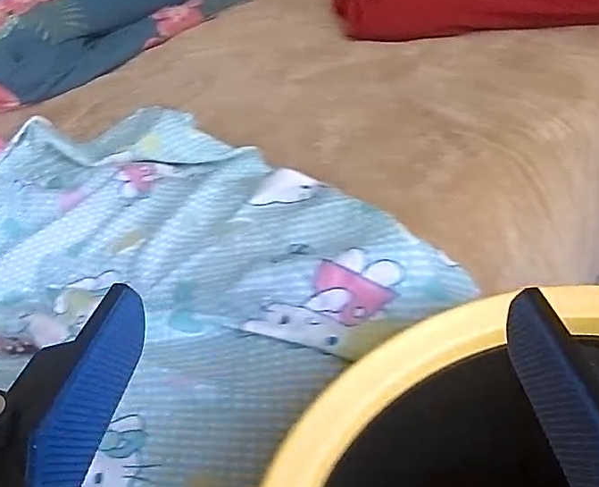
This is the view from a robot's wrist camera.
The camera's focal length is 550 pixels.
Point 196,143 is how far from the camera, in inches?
21.1in
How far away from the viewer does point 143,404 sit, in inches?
12.3in
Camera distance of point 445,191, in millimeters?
427mm
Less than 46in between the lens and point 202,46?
yes
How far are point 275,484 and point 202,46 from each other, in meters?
0.849m
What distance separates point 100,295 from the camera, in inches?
16.2in
